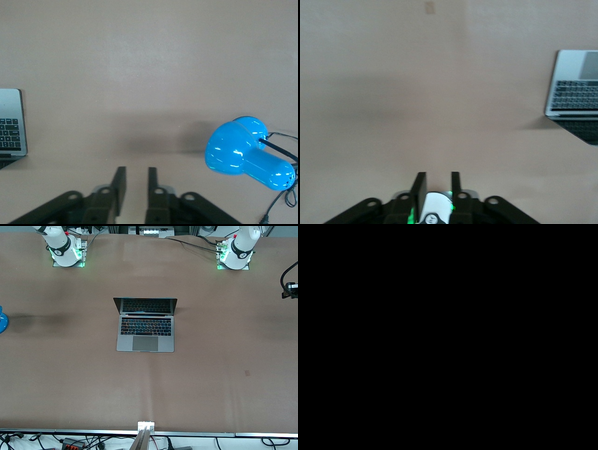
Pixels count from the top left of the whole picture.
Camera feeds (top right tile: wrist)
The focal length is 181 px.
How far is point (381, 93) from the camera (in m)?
0.56
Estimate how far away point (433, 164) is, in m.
0.66
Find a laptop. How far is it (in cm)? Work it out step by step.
Location: (577, 95)
Opposite edges: (570, 50), (570, 132)
Apparent size = 132 - 50 = 82 px
Physical size ~ 24.7 cm
Depth = focal length * physical size / apparent size = 181 * 24.7 / 82 = 54.5 cm
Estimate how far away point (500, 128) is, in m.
0.62
